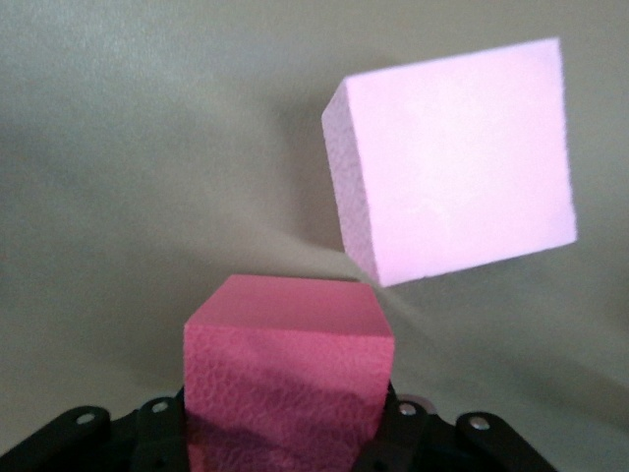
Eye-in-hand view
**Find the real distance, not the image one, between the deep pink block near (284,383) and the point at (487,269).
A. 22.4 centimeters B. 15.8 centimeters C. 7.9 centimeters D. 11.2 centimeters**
D

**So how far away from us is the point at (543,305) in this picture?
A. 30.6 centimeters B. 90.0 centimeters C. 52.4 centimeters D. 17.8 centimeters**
D

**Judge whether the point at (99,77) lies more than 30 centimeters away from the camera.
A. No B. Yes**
A

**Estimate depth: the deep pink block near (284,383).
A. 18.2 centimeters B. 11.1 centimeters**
B

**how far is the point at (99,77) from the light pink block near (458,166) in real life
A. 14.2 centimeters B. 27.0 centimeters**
A

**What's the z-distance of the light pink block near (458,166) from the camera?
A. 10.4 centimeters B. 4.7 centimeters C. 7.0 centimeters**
A

